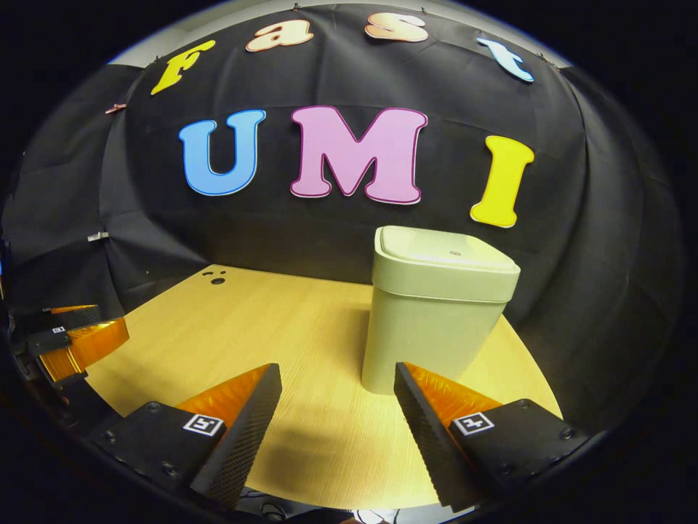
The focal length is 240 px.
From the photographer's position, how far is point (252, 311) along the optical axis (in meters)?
0.605

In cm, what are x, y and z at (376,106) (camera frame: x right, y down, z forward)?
(7.7, -45.8, 47.3)

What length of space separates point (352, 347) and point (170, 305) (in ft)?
1.882

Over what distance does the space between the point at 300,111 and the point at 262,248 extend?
52.6 centimetres

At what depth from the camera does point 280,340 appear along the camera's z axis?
0.499 metres

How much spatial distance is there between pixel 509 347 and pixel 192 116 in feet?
4.016

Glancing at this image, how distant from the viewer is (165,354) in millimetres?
372

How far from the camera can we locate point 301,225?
2.259 feet

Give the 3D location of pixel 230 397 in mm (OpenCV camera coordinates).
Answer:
(-60, 78, 88)

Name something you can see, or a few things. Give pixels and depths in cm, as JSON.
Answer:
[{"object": "pale green desktop bin", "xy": [435, 306], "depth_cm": 26.6}, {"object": "wooden table", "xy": [249, 335], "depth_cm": 50.2}]

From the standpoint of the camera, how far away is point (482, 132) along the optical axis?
453mm

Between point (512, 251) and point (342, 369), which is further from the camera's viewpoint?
point (512, 251)

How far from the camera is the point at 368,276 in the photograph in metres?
0.773

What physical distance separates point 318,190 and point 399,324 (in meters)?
0.481

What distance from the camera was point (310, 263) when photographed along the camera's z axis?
2.566ft

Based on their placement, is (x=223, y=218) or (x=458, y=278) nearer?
(x=458, y=278)

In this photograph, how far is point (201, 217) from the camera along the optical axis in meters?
0.696

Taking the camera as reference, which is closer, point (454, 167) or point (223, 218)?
point (454, 167)
